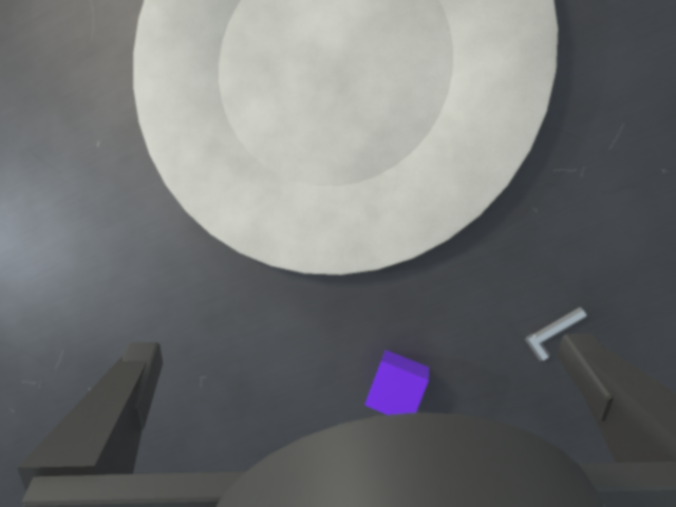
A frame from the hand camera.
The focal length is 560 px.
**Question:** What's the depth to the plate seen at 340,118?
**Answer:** 13.4 inches

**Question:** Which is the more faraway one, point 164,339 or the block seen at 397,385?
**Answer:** point 164,339

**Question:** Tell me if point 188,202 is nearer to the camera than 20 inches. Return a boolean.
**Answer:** true

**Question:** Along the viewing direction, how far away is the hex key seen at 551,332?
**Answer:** 12.8 inches

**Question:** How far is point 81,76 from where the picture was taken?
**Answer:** 14.6 inches

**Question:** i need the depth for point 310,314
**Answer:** 14.0 inches

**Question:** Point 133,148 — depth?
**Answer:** 14.5 inches

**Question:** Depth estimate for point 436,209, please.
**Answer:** 12.8 inches

